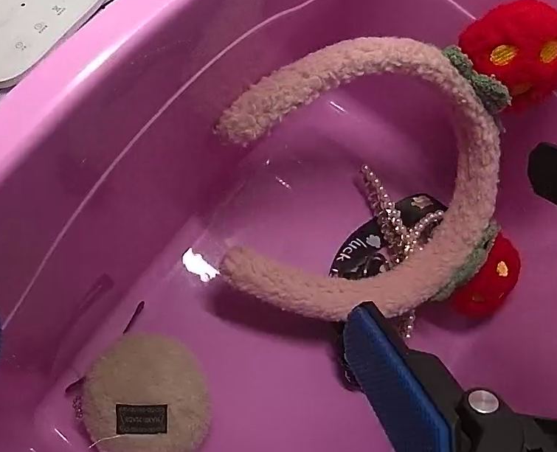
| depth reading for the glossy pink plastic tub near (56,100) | 84 mm. |
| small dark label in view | Yes. |
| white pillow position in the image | No white pillow visible. |
